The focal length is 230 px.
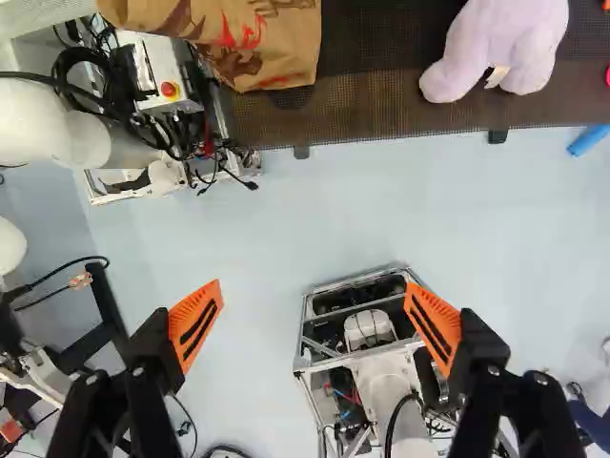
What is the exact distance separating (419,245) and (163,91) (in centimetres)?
115.2

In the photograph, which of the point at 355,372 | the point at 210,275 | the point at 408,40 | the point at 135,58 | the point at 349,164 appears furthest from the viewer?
the point at 210,275

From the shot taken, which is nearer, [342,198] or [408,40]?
[408,40]

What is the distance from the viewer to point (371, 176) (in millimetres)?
1064

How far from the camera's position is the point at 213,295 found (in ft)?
0.41

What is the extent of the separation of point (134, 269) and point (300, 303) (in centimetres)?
90.7

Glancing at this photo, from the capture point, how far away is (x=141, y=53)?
0.51 meters

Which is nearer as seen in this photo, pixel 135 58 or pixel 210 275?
pixel 135 58

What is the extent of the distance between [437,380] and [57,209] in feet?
6.07

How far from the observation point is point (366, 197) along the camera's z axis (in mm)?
1090

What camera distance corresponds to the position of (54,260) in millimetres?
1197

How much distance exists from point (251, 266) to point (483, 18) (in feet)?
3.77

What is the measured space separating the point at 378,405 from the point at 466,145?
3.581ft

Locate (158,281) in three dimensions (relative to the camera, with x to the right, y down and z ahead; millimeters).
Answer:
(-842, 231, 1225)

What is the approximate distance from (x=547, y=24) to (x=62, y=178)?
1.73m

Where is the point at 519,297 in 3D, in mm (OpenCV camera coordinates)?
(1122, 323, 1233)

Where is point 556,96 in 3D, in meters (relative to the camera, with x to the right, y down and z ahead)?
(0.458, -0.268, 0.416)

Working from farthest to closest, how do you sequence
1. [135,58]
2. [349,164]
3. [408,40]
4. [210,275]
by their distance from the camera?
[210,275] → [349,164] → [135,58] → [408,40]

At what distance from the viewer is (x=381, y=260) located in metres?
1.18

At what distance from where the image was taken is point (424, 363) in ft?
2.36

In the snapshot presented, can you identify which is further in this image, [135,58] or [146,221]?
[146,221]

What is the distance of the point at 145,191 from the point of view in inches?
23.89

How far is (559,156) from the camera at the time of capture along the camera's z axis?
103.4 centimetres
